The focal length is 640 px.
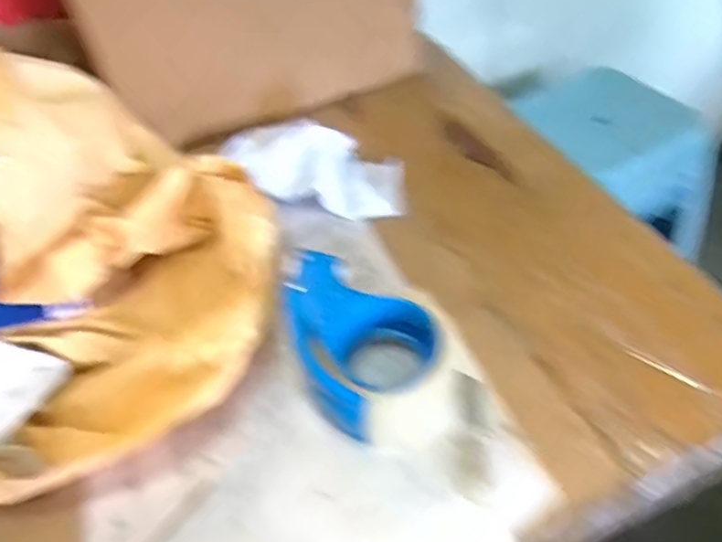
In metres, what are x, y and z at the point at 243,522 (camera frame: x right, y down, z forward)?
(-0.082, 0.174, 0.442)

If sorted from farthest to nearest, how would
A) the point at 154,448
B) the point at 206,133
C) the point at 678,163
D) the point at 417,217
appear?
the point at 678,163 → the point at 206,133 → the point at 417,217 → the point at 154,448

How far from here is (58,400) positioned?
1.571 ft

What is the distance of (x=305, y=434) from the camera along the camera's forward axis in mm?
467

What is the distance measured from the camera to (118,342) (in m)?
0.516

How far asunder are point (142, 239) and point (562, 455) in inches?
14.38

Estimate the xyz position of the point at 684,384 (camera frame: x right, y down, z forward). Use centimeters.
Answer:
(24.4, 8.5, 47.8)

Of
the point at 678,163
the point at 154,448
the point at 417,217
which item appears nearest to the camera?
the point at 154,448

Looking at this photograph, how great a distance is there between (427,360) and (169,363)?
7.41 inches

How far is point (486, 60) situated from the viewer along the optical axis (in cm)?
125.8

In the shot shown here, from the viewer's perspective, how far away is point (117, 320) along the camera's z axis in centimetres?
53.4

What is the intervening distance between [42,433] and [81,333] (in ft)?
0.277

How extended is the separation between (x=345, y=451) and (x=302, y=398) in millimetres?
51

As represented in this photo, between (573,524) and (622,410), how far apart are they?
96mm

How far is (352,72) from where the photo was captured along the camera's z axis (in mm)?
789

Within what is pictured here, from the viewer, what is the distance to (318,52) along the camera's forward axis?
74.8 centimetres

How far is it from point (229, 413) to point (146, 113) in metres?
0.342

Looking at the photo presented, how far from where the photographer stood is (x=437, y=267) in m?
0.571

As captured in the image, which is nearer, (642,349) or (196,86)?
(642,349)

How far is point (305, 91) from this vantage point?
2.522 feet

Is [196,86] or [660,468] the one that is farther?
[196,86]

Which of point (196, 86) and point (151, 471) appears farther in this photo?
point (196, 86)

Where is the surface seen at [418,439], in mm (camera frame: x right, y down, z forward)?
(41, 121, 459)
